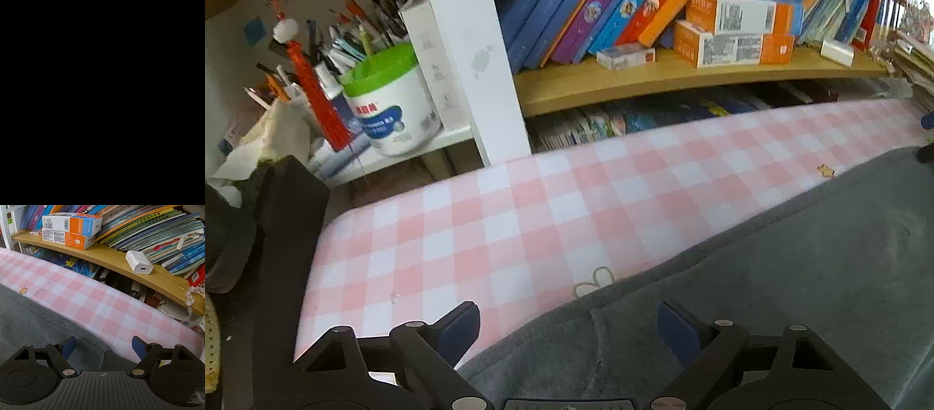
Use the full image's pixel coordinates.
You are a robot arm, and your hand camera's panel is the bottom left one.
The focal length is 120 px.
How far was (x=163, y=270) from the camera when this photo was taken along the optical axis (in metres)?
0.25

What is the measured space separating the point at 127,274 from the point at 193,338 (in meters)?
0.21

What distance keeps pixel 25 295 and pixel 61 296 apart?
82 millimetres

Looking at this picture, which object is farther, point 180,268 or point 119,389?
point 180,268

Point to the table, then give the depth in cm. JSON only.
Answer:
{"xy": [107, 307], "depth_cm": 21.9}

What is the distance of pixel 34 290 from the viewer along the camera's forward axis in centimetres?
21.8

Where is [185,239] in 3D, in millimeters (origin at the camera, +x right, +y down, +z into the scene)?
(177, -146, 173)

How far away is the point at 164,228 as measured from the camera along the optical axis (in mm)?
178

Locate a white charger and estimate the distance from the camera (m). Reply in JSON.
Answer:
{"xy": [139, 262], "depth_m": 0.207}

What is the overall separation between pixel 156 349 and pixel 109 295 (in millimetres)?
168

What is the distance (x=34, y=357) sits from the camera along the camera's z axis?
63 millimetres

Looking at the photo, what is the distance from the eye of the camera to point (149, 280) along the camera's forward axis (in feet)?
0.73

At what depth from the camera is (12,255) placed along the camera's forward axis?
283 millimetres

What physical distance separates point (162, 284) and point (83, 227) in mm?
206

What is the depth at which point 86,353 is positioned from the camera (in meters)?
0.16

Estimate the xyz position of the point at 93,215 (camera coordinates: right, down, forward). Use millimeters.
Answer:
(-20, -214, 211)

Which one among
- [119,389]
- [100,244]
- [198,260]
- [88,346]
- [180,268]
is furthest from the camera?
[100,244]

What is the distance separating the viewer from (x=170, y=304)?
313mm

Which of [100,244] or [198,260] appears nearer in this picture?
[198,260]
